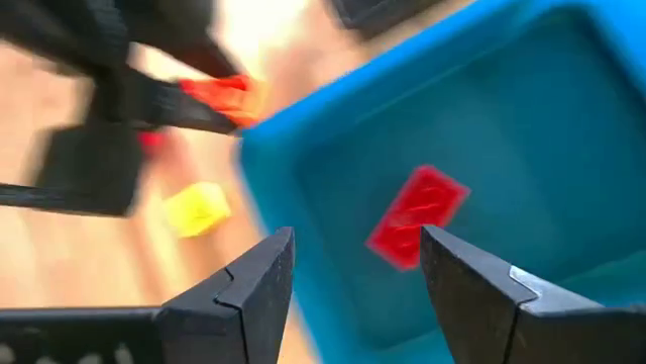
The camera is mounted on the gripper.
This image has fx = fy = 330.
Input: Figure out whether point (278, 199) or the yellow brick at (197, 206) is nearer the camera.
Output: point (278, 199)
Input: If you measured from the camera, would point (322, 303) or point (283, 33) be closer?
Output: point (322, 303)
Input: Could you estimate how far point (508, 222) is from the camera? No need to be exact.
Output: 23 cm
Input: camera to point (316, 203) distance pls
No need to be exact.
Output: 27 cm
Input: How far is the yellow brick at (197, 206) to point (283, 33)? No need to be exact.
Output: 17 cm
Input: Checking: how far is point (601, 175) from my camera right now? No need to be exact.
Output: 22 cm
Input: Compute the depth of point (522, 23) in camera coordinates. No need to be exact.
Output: 23 cm
